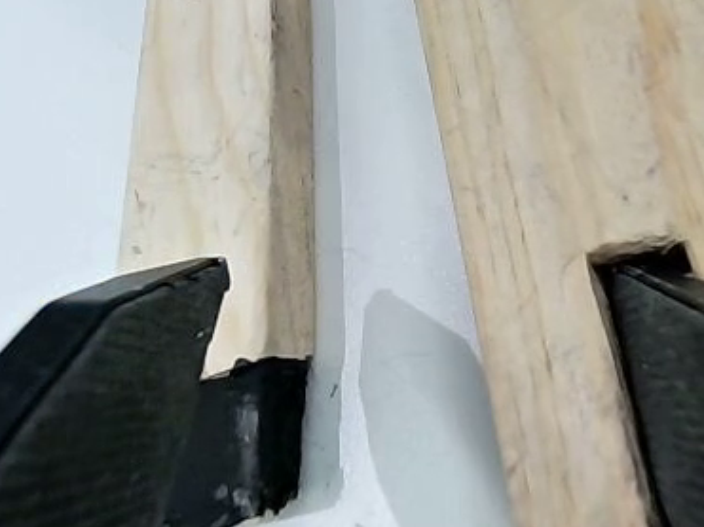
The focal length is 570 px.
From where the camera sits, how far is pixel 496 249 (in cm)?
10.1

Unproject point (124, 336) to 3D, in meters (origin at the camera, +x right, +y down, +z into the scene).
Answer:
(-0.028, 0.009, 0.077)

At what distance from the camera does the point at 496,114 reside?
0.357ft

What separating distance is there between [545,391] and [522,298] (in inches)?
0.63

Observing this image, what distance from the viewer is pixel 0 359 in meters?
0.074

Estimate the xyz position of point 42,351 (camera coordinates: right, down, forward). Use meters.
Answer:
(-0.035, 0.010, 0.073)

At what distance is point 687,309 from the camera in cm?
7.0

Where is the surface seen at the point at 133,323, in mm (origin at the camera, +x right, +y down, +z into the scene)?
(-28, 8, 80)

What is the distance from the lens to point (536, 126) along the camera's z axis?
10.5 cm

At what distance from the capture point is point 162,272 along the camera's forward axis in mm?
97

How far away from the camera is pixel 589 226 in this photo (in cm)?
9.5

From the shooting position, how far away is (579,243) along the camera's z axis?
0.095 metres

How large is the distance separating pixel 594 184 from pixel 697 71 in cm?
2.8

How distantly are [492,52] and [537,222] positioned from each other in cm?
3.8

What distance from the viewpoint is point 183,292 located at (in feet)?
0.304
